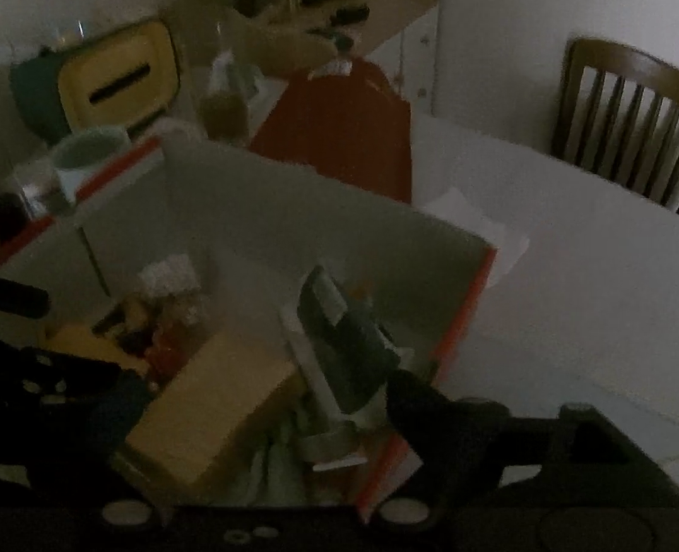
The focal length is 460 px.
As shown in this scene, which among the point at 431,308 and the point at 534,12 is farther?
the point at 534,12

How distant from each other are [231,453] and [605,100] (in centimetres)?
109.1

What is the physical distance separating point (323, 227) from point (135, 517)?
0.902 feet

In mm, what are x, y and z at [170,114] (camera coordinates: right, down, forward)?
(-212, -208, 546)

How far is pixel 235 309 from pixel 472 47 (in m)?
0.97

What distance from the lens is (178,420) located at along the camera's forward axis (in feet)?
0.80

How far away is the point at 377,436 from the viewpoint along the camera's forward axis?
0.25m

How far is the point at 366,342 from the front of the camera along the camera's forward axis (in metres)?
0.26

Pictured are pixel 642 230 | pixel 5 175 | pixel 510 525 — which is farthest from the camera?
pixel 642 230

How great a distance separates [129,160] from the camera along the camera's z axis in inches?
12.46

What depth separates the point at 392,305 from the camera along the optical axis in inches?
13.03

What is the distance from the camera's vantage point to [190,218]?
14.82 inches

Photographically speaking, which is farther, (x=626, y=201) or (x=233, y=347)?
(x=626, y=201)

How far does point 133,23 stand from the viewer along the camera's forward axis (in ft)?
1.45

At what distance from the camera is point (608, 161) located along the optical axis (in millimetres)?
994

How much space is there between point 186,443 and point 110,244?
0.17 metres

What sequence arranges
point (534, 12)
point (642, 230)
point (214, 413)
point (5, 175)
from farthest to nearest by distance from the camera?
point (534, 12)
point (642, 230)
point (5, 175)
point (214, 413)

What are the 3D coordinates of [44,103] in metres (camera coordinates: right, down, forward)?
(-0.318, -0.192, 0.417)

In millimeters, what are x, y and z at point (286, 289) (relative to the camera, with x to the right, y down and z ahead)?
(-40, 10, 358)

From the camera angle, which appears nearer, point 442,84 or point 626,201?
point 626,201

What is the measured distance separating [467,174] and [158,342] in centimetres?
34.6

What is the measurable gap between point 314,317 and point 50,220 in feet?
0.62

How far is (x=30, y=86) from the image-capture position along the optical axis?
411mm
